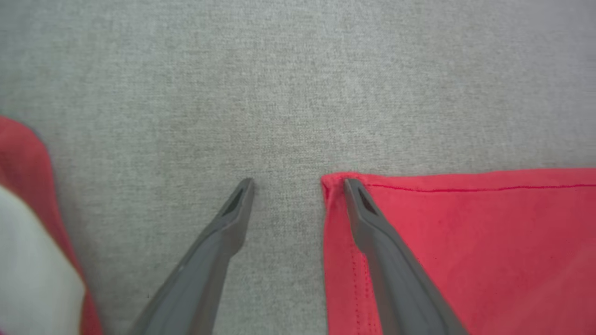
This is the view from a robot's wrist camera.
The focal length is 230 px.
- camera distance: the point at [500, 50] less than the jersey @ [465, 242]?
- no
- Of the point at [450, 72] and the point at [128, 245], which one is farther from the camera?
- the point at [450, 72]
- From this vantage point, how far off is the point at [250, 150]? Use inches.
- 3.8 inches
